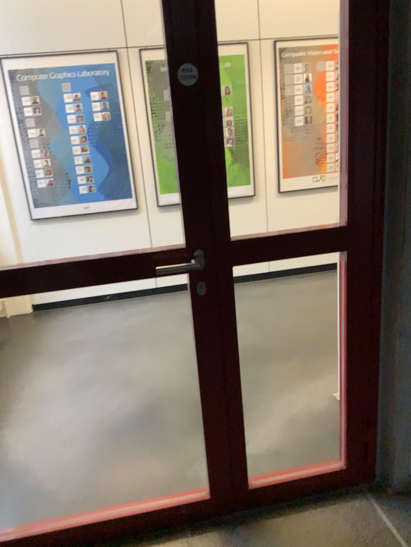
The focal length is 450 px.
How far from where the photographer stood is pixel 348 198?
1.54m

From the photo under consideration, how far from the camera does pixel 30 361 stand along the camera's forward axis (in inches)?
126

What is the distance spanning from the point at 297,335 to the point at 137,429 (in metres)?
1.43

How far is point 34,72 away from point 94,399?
2631 mm

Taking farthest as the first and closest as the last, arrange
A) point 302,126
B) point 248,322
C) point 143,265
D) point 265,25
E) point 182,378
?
point 302,126 → point 265,25 → point 248,322 → point 182,378 → point 143,265

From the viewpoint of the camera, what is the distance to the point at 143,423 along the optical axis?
7.89ft

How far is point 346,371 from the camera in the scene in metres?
1.72

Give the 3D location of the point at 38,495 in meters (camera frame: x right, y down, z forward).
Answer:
(-0.72, 0.99, 1.96)

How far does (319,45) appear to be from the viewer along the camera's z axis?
3.94 m

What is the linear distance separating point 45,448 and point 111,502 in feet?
1.77

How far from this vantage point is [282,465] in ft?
6.57

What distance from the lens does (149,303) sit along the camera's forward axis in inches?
164

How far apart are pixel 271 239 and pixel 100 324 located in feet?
8.49

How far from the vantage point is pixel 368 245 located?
1582mm

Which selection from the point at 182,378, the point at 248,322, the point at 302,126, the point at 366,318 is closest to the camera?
the point at 366,318

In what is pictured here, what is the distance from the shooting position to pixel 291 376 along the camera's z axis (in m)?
2.75

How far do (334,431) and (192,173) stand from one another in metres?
1.49

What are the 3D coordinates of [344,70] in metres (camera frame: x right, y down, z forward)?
(0.43, -0.61, 1.40)

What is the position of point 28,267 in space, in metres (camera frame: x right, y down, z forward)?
(-0.55, 0.00, 1.41)

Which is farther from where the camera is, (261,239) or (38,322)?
(38,322)

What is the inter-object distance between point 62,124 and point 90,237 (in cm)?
97

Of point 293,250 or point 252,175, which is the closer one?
point 293,250

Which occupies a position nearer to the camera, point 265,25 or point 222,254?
point 222,254
